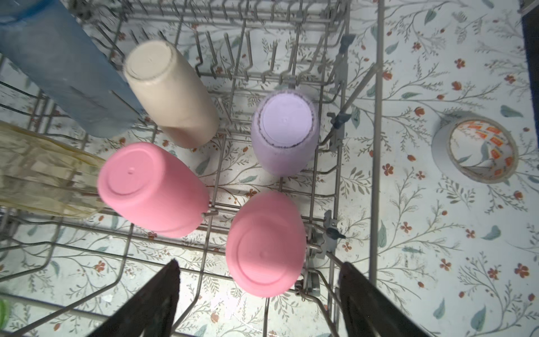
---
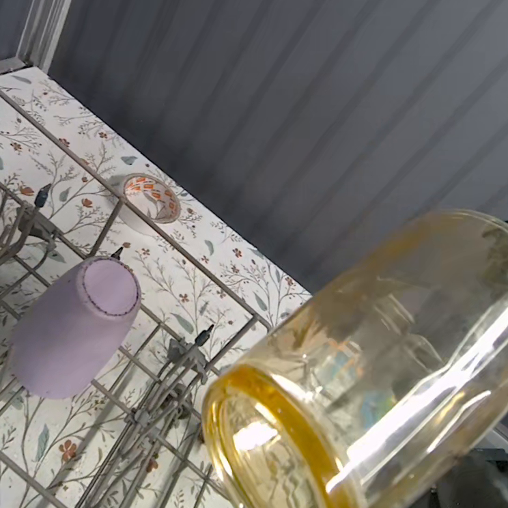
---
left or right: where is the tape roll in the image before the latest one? right
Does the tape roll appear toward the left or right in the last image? left
